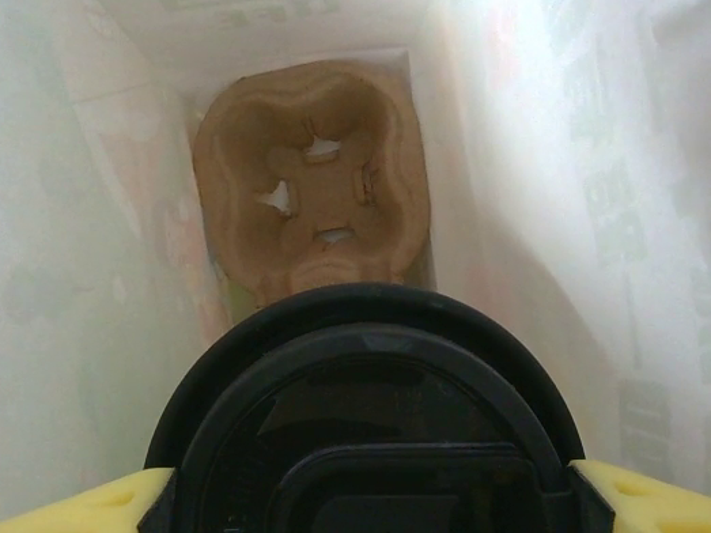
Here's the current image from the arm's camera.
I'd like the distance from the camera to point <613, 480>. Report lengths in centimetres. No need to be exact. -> 8
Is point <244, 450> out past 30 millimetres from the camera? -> yes
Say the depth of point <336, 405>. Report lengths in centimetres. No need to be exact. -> 8
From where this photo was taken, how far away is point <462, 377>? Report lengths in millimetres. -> 78
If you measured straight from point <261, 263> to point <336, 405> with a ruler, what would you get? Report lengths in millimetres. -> 174
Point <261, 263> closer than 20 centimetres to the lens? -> no
